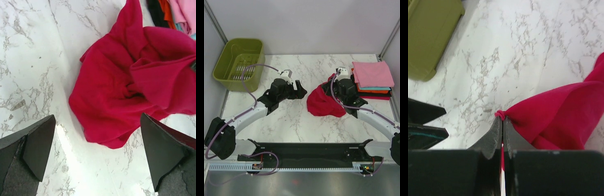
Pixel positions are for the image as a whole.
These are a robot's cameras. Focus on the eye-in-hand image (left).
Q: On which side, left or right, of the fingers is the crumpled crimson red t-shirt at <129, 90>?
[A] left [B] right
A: B
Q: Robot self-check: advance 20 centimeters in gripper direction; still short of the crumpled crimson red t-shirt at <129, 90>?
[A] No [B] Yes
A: A
